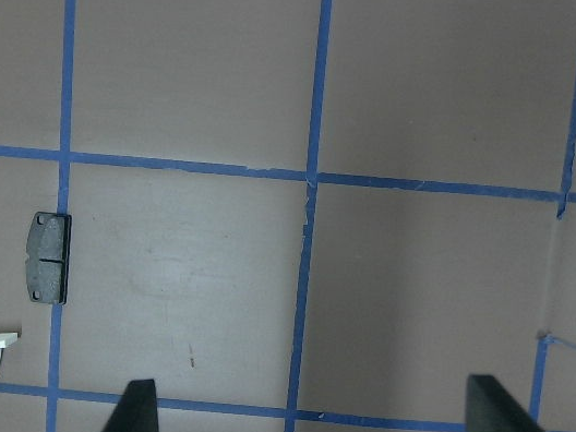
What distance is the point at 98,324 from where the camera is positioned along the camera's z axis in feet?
1.627

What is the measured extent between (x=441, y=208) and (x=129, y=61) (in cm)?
32.8

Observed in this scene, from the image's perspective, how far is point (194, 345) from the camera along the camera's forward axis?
50.0 centimetres

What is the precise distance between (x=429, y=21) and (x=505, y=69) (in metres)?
0.085

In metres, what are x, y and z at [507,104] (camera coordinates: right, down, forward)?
(0.207, -0.106, 0.483)

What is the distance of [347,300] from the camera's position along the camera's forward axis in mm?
499

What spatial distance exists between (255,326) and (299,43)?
276mm

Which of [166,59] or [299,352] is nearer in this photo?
[166,59]

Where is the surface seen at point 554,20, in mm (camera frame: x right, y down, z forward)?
(248, -182, 475)

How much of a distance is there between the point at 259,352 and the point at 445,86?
12.32 inches

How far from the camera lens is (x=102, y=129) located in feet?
1.562

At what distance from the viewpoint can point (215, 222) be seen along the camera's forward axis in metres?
0.488

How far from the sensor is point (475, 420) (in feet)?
0.466

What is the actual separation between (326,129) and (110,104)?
20.7cm

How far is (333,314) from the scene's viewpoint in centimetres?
50.0

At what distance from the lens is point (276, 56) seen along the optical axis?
47.2 cm

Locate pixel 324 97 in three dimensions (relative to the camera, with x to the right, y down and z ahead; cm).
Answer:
(3.4, -11.2, 47.7)

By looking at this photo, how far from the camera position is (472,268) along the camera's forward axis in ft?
1.636

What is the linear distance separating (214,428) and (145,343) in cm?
11.0
